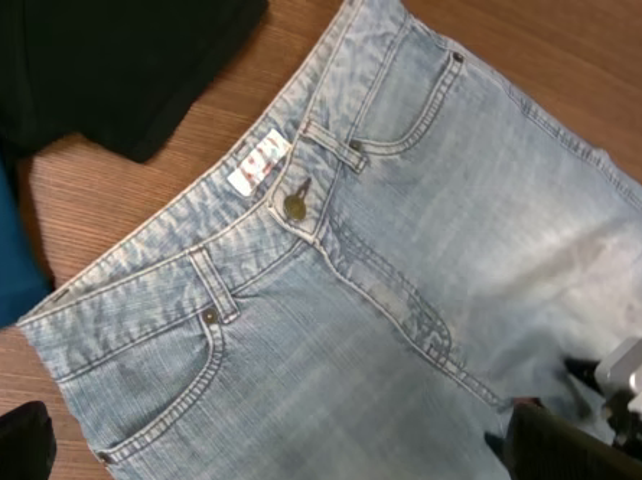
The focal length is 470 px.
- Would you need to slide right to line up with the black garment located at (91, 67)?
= nope
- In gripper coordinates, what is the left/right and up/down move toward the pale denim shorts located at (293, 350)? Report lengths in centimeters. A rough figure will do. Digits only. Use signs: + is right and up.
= [1, -13]
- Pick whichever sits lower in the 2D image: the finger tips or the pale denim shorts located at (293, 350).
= the finger tips
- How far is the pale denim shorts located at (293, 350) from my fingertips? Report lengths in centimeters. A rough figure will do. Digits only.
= 23
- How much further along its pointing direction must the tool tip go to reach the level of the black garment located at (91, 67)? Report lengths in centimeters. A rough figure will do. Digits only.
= 24
